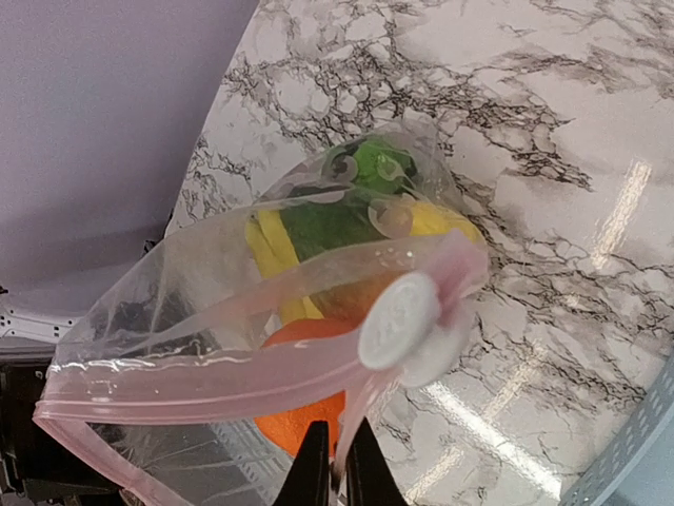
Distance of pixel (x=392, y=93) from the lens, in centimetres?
33.4 centimetres
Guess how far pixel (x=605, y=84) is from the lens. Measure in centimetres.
20.5 centimetres
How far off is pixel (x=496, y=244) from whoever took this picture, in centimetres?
26.5 centimetres
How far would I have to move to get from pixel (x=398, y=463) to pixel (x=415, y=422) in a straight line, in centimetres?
5.0 centimetres
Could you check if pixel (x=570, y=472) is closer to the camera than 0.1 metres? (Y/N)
N
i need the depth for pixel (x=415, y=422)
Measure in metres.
0.297 metres
